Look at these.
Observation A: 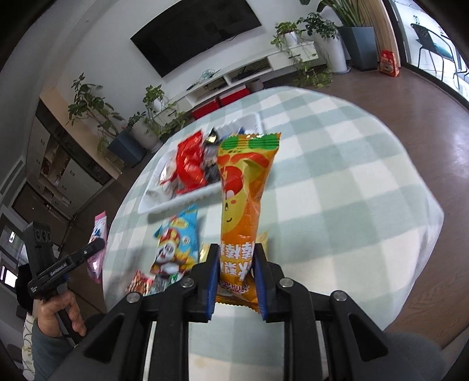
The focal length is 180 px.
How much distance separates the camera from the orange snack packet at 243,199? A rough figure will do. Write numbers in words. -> Ten centimetres
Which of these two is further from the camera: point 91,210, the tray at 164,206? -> Point 91,210
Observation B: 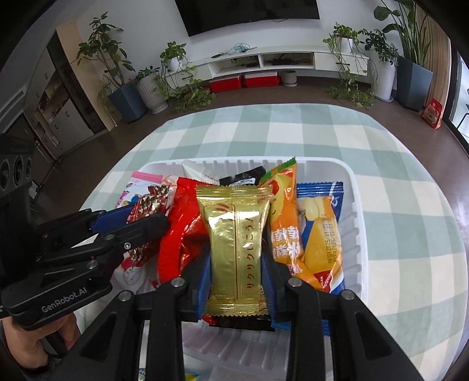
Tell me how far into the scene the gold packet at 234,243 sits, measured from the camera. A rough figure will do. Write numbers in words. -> Ten centimetres
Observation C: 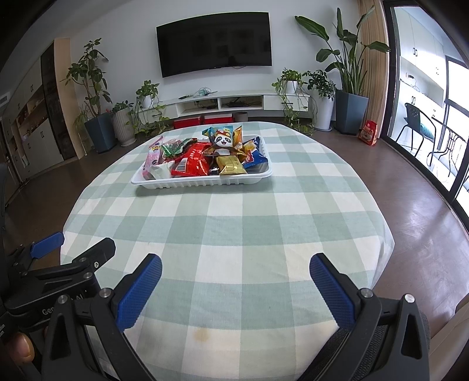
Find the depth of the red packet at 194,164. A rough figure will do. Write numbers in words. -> Thirty-three centimetres
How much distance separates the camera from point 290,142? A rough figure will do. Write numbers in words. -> Forty-seven centimetres
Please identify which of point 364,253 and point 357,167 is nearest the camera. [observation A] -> Point 364,253
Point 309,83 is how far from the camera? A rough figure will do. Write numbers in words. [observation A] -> One hundred forty-two centimetres
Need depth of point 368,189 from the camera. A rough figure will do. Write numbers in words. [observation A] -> Seventeen centimetres
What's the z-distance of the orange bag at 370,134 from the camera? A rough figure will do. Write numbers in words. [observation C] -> One hundred fifty-seven centimetres
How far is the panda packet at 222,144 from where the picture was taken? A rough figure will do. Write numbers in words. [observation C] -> Thirty-three centimetres
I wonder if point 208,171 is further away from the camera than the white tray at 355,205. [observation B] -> Yep
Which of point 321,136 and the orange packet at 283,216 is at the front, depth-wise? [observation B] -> The orange packet at 283,216
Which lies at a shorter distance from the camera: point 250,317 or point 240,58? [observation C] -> Point 250,317
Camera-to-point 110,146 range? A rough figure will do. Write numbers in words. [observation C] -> Two hundred two centimetres
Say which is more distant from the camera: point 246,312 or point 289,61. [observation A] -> Point 289,61
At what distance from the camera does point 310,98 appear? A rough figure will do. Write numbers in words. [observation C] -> One hundred seventy-four centimetres
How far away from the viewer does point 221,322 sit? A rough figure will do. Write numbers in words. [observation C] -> Fifteen centimetres
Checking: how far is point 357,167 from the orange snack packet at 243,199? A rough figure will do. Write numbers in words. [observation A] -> Nineteen centimetres
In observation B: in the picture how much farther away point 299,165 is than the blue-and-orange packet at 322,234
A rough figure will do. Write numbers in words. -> Six centimetres
